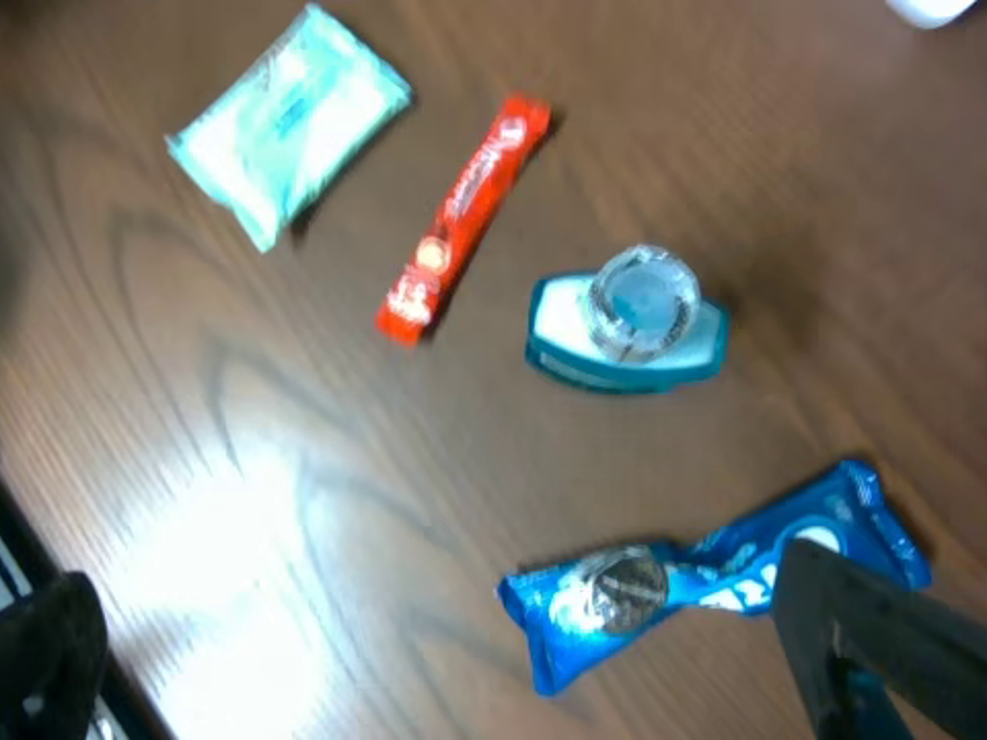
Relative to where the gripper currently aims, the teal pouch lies 3.0 inches to the left and 1.6 inches up.
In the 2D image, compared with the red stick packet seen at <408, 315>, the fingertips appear lower.
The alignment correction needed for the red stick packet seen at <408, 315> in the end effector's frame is 0.3 inches to the left and 2.3 inches down.
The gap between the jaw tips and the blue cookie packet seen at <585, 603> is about 10.0 inches.
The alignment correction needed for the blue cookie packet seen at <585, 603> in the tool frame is 3.1 inches to the right and 6.5 inches down.
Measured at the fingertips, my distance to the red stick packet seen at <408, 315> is 11.2 inches.
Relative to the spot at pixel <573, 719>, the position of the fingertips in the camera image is higher.
